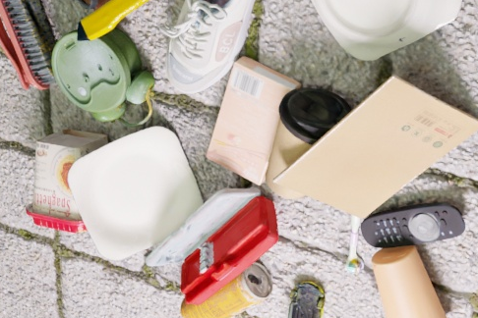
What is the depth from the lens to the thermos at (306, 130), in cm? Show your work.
Opposite edges: (329, 90), (270, 191)
Real size across the view ≈ 14.3 cm
Size in pixels = √((329 - 270)² + (191 - 90)²) = 117 px
Focal length ≈ 900 px
Distance from the camera = focal length · real size / size in pixels = 900 · 14.3 / 117 = 110.0 cm
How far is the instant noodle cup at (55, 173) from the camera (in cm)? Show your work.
Opposite edges: (74, 129), (51, 228)
Real size across the view ≈ 14.6 cm
Size in pixels = √((74 - 51)² + (228 - 129)²) = 102 px
Distance from the camera = focal length · real size / size in pixels = 900 · 14.6 / 102 = 128.8 cm
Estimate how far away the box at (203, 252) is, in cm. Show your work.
Opposite edges: (180, 286), (273, 201)
Real size across the view ≈ 17.1 cm
Size in pixels = √((273 - 180)² + (286 - 201)²) = 126 px
Distance from the camera = focal length · real size / size in pixels = 900 · 17.1 / 126 = 122.1 cm
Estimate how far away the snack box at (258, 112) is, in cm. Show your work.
Opposite edges: (269, 67), (230, 171)
Real size across the view ≈ 14.2 cm
Size in pixels = √((269 - 230)² + (171 - 67)²) = 111 px
Distance from the camera = focal length · real size / size in pixels = 900 · 14.2 / 111 = 115.1 cm
